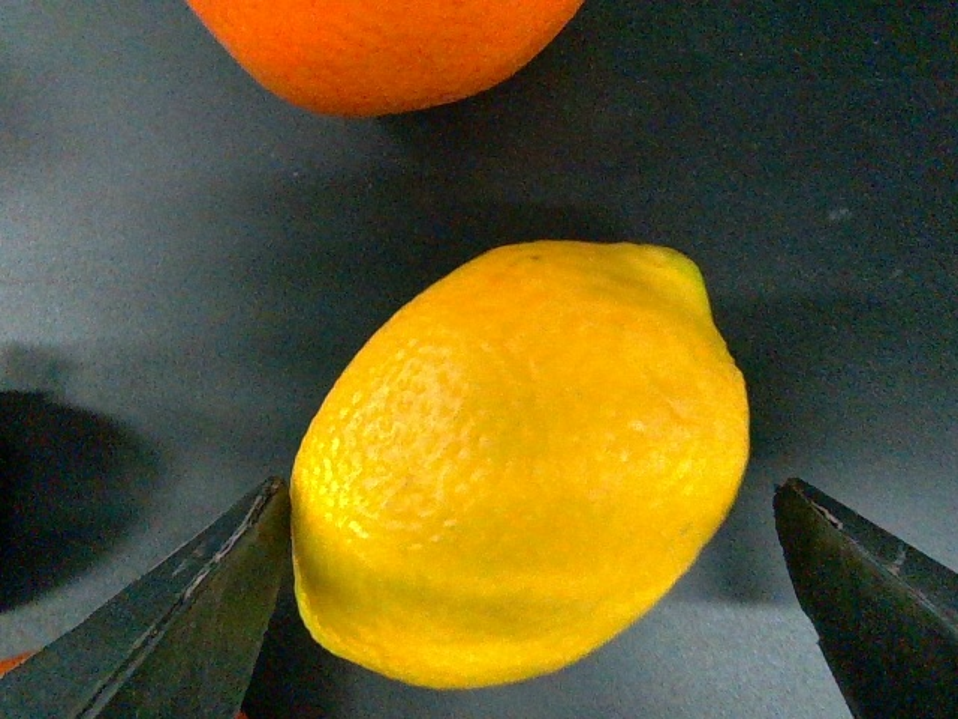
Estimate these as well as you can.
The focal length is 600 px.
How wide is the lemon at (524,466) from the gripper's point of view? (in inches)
Approximately 2.7 in.
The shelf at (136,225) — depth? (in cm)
It's roughly 15.5 cm from the lens.
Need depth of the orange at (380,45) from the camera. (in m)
Close to 0.089 m.
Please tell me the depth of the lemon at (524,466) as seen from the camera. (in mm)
Its depth is about 77 mm.
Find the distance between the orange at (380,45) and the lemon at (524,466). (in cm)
My estimate is 6.6 cm.
